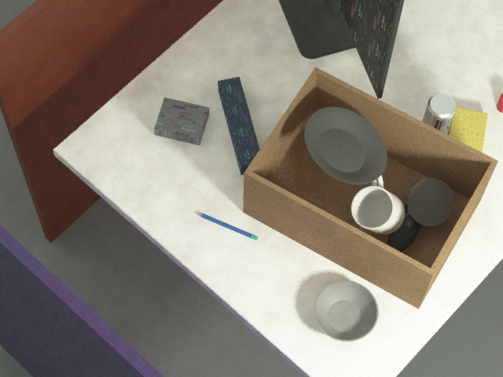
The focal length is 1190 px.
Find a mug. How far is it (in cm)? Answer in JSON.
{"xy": [378, 209], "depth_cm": 223.1}
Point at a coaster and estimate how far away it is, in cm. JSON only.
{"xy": [430, 202], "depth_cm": 222.4}
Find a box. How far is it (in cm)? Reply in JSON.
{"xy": [181, 121], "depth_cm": 233.7}
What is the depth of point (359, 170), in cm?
217.5
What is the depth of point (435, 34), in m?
2.466
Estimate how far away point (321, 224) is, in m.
2.127
